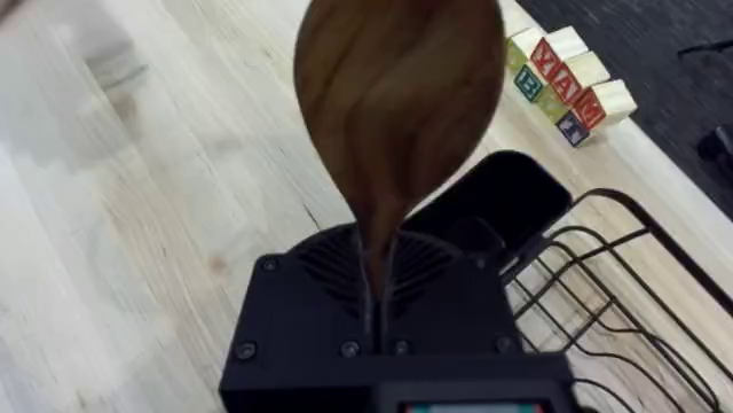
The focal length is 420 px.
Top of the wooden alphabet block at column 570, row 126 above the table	25 mm
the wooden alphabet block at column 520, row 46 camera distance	396 mm
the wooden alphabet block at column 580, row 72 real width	29 mm
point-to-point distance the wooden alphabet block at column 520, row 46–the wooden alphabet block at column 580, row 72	65 mm
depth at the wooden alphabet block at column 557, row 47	364 mm
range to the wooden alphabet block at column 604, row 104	348 mm
